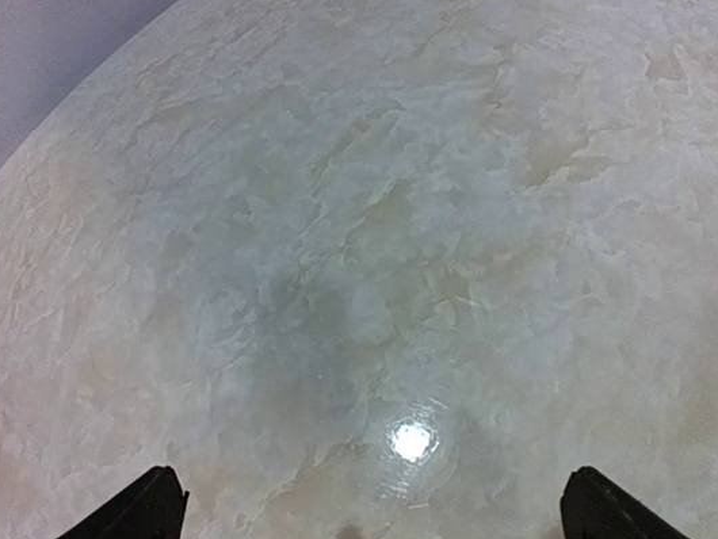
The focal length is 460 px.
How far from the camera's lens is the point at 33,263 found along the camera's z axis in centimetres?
30.4

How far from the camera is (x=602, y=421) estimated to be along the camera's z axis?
15.9 cm

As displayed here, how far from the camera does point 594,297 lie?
183 mm

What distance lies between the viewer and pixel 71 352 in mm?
249

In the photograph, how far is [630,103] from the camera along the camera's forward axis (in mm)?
225

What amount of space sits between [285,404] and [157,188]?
0.183 m

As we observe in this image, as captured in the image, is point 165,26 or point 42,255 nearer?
point 42,255

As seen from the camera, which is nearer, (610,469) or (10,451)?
(610,469)

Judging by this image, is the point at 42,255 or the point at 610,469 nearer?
the point at 610,469

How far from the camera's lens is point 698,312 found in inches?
6.50

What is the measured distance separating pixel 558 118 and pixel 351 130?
12.2cm

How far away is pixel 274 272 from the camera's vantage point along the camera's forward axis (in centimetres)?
23.4

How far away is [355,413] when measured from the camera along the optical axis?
7.45 inches

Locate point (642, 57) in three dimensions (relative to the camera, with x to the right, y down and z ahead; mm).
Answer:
(185, -138, 240)

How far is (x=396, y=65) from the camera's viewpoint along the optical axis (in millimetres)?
289

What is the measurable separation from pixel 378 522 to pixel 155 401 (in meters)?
0.129

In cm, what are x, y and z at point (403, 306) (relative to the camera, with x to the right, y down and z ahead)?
(2.0, 1.7, 20.6)

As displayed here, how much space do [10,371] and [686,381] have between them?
0.398 meters

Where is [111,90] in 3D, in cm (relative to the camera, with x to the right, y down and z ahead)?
(-25.0, -17.9, 39.6)

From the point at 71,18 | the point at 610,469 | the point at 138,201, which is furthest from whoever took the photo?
the point at 71,18

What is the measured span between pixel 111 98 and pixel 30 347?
25.5 cm

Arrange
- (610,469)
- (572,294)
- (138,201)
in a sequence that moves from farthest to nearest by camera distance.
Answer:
1. (138,201)
2. (572,294)
3. (610,469)

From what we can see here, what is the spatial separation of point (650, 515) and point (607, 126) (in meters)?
0.217
